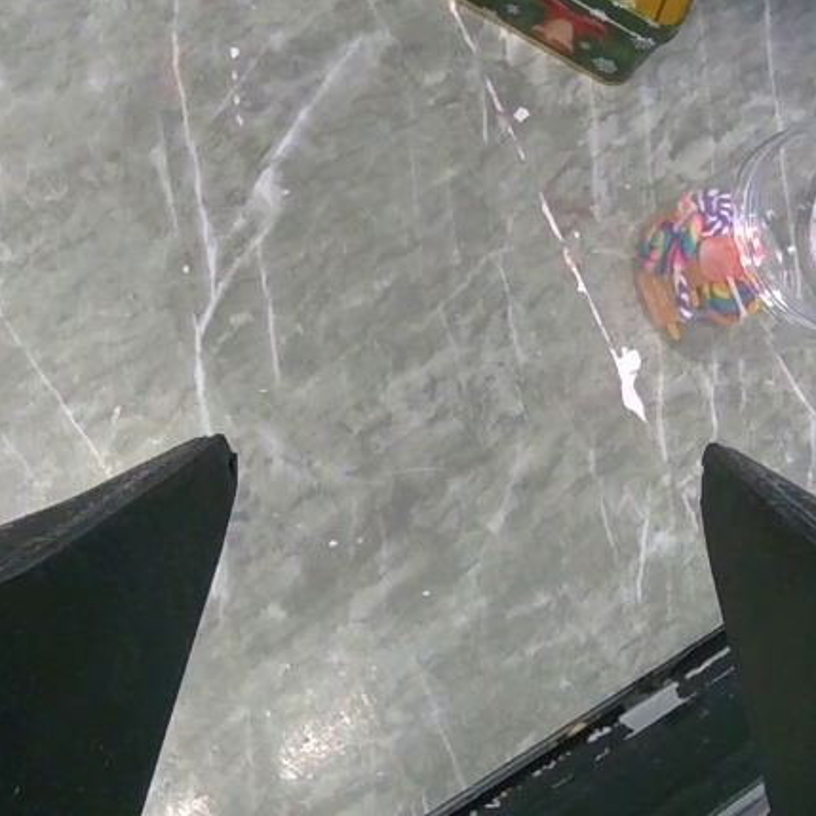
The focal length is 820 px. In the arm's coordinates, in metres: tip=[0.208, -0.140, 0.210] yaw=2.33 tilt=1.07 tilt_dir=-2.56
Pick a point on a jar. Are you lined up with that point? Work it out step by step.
Jar: at (803, 244)
Spot straight below the gripper: (338, 480)
Offset right in the image ≈ 0.226 m
Offset up in the image ≈ 0.121 m
Image right, in the arm's axes = (cos(yaw), sin(yaw)) = (cos(2.33), sin(2.33)) = (-0.688, 0.725)
Image up, in the arm's axes = (-sin(yaw), cos(yaw)) = (-0.725, -0.688)
Move = offset right * image right + offset up * image up = 0.226 * (-0.688, 0.725) + 0.121 * (-0.725, -0.688) = (-0.243, 0.081) m
New position = tip + move = (0.208, -0.140) + (-0.243, 0.081) = (-0.035, -0.059) m
Distance to move = sqrt((-0.243)^2 + 0.081^2) = 0.256 m
Lined up (within 0.02 m)? 0.256 >= 0.02, so no
